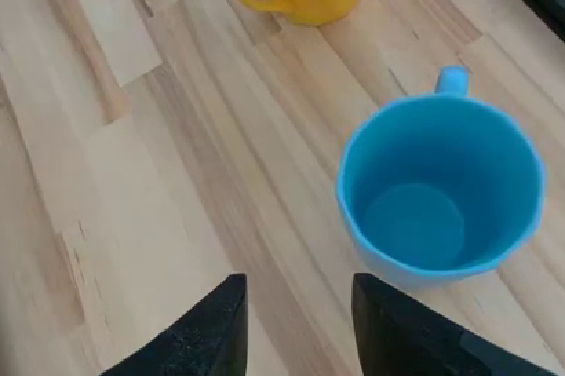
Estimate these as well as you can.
If x runs from the photo's left edge rightward, is the blue mug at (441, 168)'s x minus the handle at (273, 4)'s x negative?
[A] yes
[B] no
[B]
If the blue mug swapped spots with whatever lies at the centre of the frame, would the centre item head left or right?
[A] right
[B] left
[A]
